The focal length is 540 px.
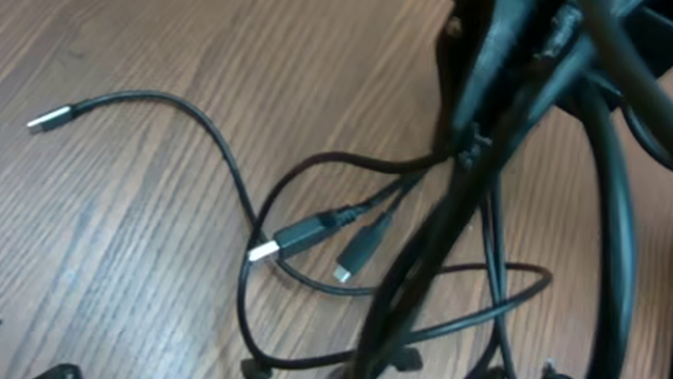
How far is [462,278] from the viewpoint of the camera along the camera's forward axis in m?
0.435

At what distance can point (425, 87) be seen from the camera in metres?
0.488

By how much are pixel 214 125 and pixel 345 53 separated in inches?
5.47

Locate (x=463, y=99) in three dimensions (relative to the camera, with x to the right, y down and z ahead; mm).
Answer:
(34, -24, 147)

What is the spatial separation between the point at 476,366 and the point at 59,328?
29.3 centimetres

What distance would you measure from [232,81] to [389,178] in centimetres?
14.9

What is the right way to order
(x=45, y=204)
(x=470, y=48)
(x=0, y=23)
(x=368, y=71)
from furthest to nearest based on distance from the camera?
(x=368, y=71)
(x=0, y=23)
(x=45, y=204)
(x=470, y=48)

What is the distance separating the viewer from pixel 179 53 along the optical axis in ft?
1.357

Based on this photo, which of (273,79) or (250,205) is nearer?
(250,205)

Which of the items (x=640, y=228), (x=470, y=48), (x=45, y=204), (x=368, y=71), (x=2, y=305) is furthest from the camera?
(x=640, y=228)

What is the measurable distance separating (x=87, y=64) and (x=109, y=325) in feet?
0.621

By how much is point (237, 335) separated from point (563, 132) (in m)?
0.371

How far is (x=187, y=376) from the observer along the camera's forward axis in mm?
338

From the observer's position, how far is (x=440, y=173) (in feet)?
1.514

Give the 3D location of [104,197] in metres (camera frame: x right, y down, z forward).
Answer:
(-0.158, 0.006, 0.358)

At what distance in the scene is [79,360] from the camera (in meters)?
0.319

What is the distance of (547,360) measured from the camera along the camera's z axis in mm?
437

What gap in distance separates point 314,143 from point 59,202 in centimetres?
19.0

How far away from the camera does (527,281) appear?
1.495 ft

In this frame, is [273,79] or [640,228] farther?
[640,228]

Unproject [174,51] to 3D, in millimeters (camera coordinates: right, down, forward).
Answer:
(-126, -107, 413)

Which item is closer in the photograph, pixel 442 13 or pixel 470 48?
pixel 470 48

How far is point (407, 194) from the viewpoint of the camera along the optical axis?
44.2 centimetres
